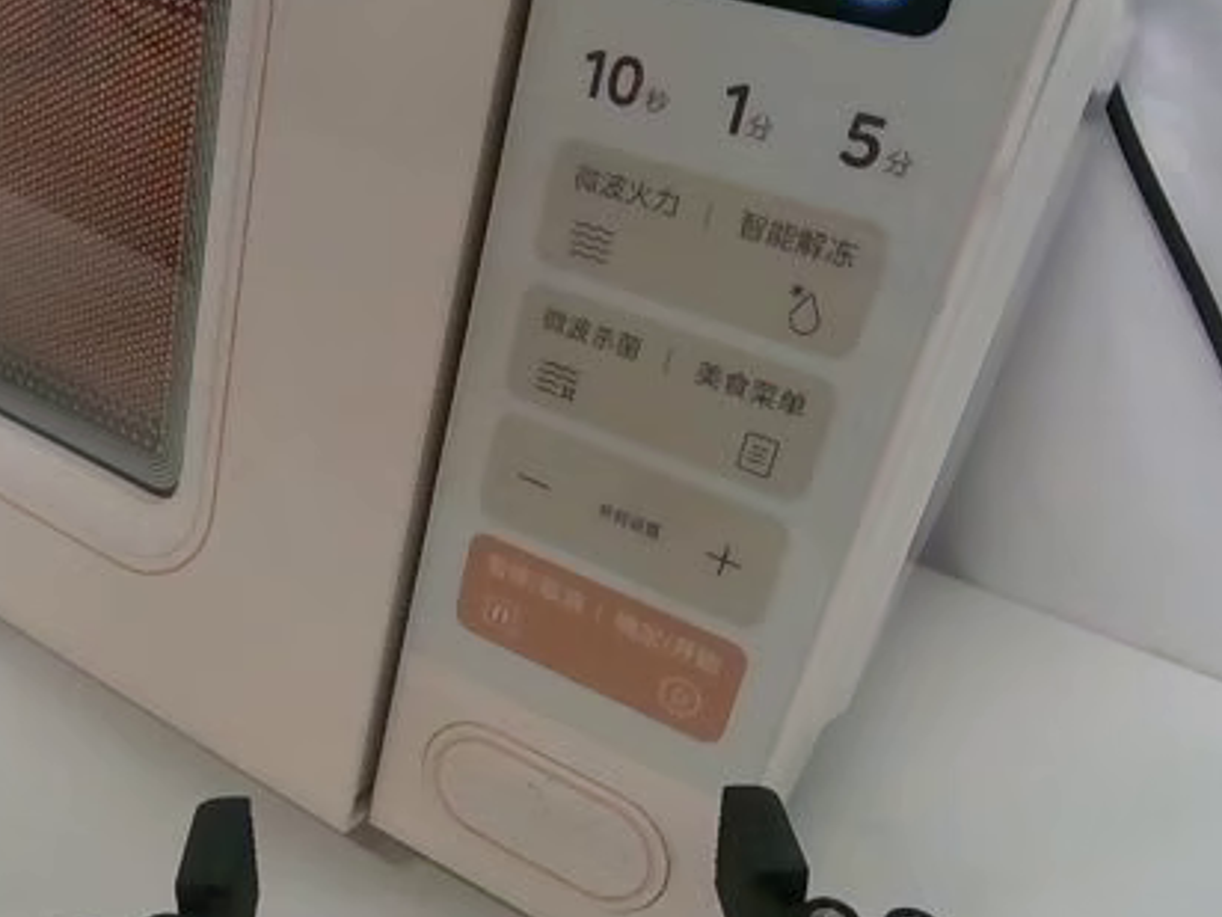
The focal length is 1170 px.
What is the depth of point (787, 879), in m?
0.157
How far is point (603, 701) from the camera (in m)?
0.232
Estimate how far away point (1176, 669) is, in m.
0.453
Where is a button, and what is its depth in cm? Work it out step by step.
Pixel: (514, 796)
Edge pixels: (428, 753), (664, 877)
Span in the image = √((664 − 428)² + (877 − 753)²) = 267 px
True span ≈ 5.7 cm
Depth = focal length × true span ÷ span in the image = 1170 × 5.7 ÷ 267 = 25.0 cm
